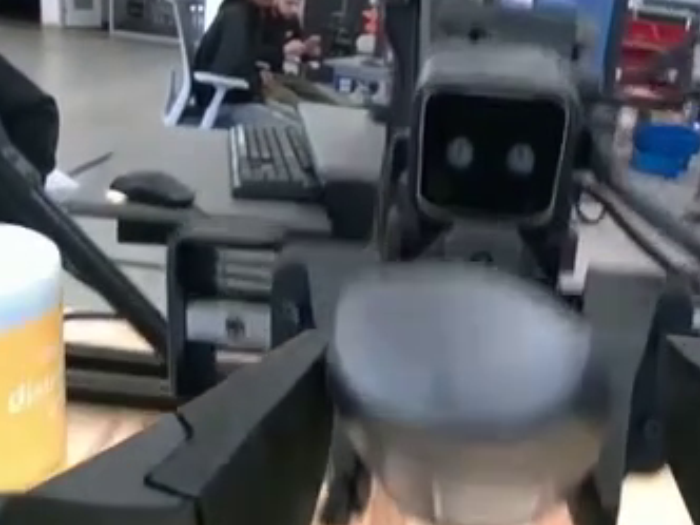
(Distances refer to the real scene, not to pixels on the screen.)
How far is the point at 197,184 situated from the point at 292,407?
102.9 centimetres

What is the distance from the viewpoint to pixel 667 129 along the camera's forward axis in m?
5.203

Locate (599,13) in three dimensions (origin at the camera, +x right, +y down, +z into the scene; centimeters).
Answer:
(30.6, -30.6, 80.0)

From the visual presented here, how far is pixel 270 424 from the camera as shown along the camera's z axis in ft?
0.255

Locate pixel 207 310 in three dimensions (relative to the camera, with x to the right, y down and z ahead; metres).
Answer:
(-0.042, 0.014, 0.212)

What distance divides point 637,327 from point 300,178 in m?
0.939

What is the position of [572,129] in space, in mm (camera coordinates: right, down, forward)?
(65, -39, 192)

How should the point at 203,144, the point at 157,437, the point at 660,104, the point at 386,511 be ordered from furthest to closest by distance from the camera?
the point at 660,104 → the point at 203,144 → the point at 386,511 → the point at 157,437

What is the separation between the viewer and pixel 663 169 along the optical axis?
17.473 ft

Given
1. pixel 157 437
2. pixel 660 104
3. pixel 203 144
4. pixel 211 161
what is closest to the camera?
pixel 157 437

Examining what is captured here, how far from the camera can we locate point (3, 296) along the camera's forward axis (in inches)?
15.00

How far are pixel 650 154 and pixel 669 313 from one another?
18.834ft

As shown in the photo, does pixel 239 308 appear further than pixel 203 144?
No

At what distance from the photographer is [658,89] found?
5.062 m

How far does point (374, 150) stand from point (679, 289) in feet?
3.243

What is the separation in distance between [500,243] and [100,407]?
1.747ft

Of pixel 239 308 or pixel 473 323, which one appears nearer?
pixel 473 323

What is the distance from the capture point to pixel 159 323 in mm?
622

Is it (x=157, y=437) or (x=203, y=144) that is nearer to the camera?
(x=157, y=437)

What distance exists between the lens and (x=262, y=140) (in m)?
1.314

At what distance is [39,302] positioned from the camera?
40.0cm

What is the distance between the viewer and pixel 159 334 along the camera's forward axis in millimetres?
622
